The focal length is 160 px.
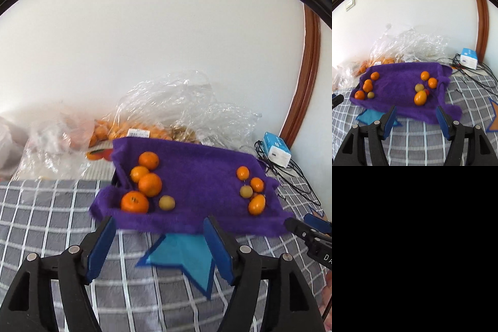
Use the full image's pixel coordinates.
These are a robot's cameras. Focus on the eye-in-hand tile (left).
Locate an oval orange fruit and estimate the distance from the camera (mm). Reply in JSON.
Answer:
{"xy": [256, 204], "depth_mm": 251}

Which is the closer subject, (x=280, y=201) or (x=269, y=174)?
(x=280, y=201)

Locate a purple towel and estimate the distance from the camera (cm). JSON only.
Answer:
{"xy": [195, 178], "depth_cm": 31.7}

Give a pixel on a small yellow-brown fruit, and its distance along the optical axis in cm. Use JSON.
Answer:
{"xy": [166, 202], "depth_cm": 24.1}

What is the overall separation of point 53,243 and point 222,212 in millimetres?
284

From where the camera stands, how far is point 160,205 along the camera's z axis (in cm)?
24.2

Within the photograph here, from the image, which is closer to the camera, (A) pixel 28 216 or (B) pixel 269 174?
(A) pixel 28 216

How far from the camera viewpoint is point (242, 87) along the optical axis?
0.435 m

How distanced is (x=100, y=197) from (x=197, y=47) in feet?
1.468

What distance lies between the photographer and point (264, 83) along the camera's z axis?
42.6 cm

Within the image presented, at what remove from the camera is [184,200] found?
0.271m

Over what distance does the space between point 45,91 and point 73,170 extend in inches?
12.29

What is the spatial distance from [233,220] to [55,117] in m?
0.426

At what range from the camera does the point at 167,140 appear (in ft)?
1.175

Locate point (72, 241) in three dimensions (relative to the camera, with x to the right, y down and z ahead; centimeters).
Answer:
(-13.5, 10.7, 17.8)

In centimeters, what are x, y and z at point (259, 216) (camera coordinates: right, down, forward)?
(18.7, 9.6, 25.9)

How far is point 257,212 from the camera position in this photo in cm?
25.0

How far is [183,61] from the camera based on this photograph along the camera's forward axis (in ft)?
1.216

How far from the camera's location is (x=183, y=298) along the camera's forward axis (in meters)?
0.144

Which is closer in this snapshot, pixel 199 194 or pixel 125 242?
pixel 125 242
